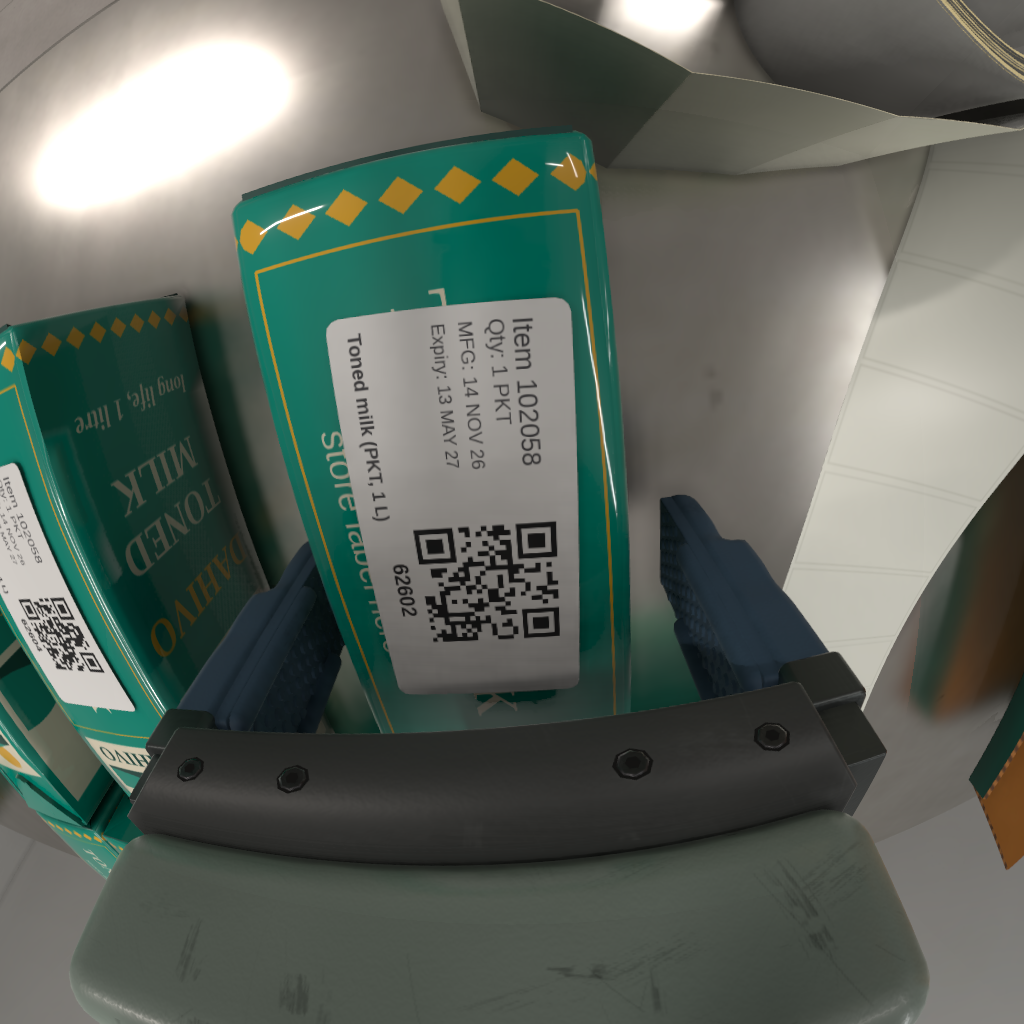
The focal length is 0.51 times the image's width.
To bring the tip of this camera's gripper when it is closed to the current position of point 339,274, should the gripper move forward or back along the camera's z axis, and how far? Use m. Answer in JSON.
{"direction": "back", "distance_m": 0.081}

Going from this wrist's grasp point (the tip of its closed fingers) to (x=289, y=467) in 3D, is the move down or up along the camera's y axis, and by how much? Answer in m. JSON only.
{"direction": "up", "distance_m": 0.022}

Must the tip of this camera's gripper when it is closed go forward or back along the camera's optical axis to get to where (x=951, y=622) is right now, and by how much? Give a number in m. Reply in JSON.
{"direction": "forward", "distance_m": 0.050}

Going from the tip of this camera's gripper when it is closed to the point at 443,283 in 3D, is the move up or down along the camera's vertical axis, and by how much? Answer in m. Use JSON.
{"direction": "up", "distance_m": 0.048}

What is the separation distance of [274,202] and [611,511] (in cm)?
7.7

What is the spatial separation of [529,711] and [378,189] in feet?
0.34

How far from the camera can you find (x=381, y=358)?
0.254 feet

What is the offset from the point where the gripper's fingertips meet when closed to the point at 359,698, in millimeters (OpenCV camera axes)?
(-63, 68, 62)

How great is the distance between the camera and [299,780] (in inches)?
2.28

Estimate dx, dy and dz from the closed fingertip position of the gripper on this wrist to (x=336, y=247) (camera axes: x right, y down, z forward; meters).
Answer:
(-0.023, -0.055, -0.082)

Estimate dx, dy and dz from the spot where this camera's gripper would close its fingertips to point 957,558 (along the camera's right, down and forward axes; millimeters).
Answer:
(216, 8, 34)

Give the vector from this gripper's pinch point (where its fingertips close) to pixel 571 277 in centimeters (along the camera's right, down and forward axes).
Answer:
(1.3, -4.9, -7.9)

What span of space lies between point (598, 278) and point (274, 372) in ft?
0.18

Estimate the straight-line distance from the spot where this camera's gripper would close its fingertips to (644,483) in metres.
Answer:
0.06

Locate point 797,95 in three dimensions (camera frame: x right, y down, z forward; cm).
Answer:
(4.8, -7.0, 5.9)

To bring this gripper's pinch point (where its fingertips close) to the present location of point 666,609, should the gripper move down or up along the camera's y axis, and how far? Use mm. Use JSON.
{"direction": "down", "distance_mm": 24}

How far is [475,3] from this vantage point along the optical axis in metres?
0.06

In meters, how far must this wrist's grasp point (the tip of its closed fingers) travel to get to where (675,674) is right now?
0.11

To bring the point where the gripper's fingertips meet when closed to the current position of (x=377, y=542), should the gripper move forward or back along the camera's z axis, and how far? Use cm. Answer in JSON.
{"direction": "back", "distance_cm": 6.2}

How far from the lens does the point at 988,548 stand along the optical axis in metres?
0.18
